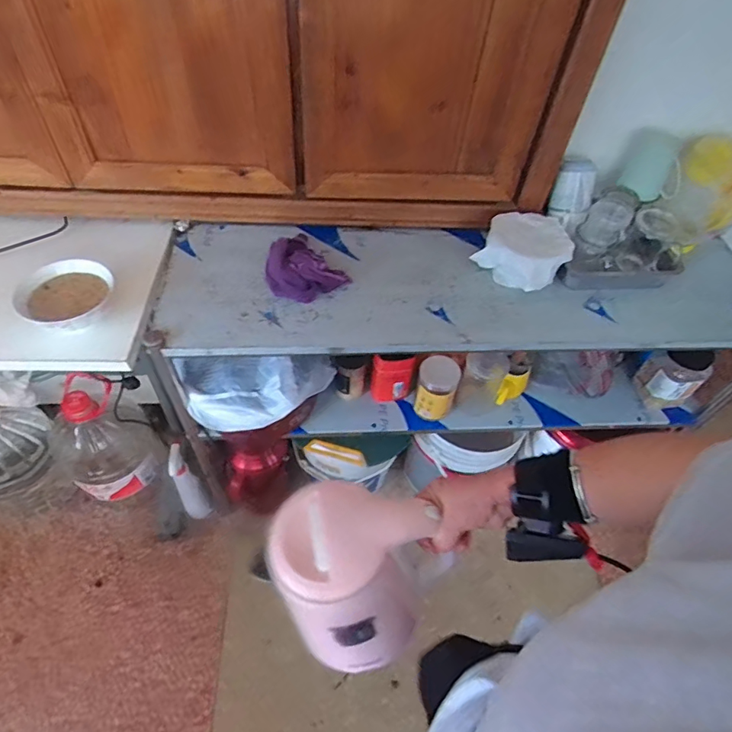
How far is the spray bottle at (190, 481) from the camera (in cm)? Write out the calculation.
Edge pixels: (170, 446), (204, 519)
Actual span ≈ 21.0 cm
Span in pixels = √((204 − 170)² + (519 − 446)²) = 81 px
Focal length ≈ 490 px
Depth = focal length × actual span ÷ span in pixels = 490 × 21.0 ÷ 81 = 127.0 cm
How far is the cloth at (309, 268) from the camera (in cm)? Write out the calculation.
Edge pixels: (265, 278), (351, 279)
Actual span ≈ 15.8 cm
Span in pixels = √((351 − 265)² + (279 − 278)²) = 86 px
Depth = focal length × actual span ÷ span in pixels = 490 × 15.8 ÷ 86 = 90.0 cm
